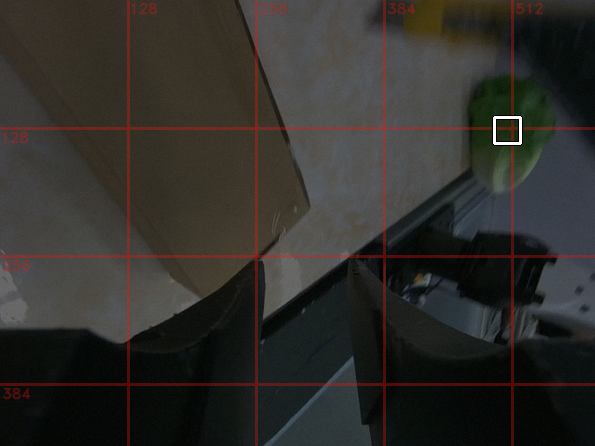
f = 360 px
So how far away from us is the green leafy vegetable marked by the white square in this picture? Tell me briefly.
Roughly 49.7 cm from the viewpoint.

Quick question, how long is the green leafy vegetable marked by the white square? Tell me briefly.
About 16.9 cm, I think.

